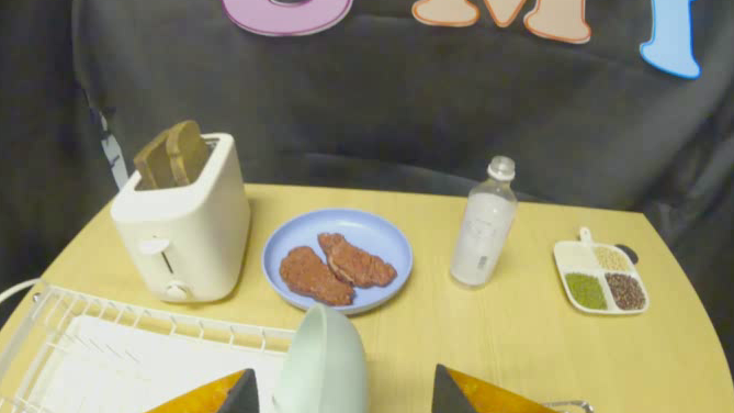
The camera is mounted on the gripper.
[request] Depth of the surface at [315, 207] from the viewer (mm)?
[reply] 598
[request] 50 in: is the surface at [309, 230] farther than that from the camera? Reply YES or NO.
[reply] NO
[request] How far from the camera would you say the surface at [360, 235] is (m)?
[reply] 0.524
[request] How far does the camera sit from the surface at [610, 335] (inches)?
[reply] 14.7
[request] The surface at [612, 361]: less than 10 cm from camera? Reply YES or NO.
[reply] NO
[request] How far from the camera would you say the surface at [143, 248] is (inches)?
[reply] 12.8
